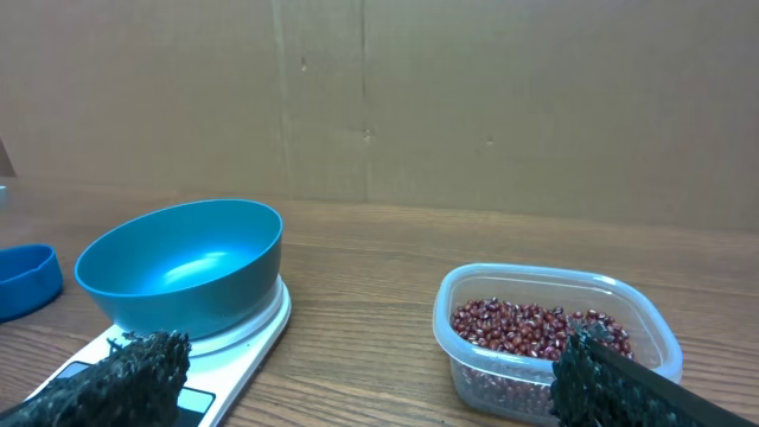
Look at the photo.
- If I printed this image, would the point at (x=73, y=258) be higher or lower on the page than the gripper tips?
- Higher.
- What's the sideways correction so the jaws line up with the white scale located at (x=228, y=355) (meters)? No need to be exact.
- 0.12 meters left.
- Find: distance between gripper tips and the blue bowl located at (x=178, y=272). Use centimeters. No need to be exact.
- About 37 centimeters.
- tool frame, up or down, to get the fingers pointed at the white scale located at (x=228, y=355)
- Down.
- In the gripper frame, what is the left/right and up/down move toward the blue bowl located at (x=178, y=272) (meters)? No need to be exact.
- 0.21 meters left, then 0.15 meters down.
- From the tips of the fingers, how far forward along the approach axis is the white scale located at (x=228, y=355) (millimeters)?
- About 168 millimeters.
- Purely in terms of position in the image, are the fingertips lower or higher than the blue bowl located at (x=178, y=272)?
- Lower.
